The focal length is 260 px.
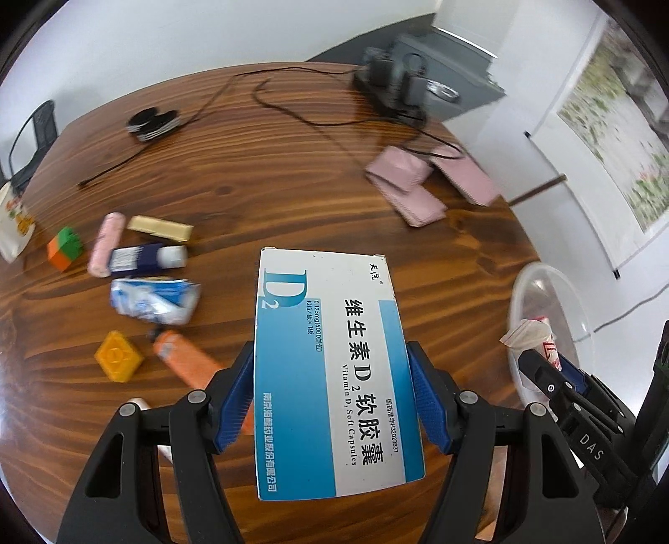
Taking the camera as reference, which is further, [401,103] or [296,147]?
[401,103]

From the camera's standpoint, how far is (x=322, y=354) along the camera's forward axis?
0.320 ft

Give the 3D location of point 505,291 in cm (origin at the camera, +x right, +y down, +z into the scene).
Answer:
(22.0, 1.5, 26.9)

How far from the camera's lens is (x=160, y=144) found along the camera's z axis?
297 mm

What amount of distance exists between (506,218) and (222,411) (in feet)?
1.445

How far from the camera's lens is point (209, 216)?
0.250m

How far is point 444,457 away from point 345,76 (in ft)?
2.438

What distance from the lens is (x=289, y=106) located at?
1.235 feet

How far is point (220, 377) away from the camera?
0.084m

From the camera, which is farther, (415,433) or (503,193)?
(503,193)

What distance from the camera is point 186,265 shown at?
0.729ft

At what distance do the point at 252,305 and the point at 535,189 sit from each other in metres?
1.014

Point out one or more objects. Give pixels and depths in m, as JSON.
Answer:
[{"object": "wooden table", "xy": [293, 188], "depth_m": 0.283}]

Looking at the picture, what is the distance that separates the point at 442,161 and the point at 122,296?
0.408 m

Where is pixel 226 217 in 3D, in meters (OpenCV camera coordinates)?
(-0.110, -0.066, 0.252)

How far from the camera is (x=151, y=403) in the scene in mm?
161

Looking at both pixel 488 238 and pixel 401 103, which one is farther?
pixel 401 103

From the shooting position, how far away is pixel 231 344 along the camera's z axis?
0.199 meters
